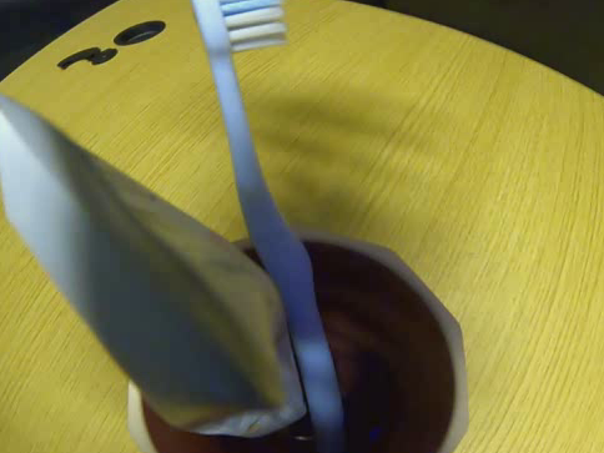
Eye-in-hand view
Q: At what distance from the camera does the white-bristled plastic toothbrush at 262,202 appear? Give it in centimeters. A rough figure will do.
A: ~9 centimeters
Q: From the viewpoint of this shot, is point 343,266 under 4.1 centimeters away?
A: No
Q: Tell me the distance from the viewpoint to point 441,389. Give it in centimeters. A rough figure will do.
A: ~8 centimeters
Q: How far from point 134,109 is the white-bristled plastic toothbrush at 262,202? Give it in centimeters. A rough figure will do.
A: ~23 centimeters
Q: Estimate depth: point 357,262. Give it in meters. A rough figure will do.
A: ~0.10 meters
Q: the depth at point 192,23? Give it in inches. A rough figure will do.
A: ~13 inches
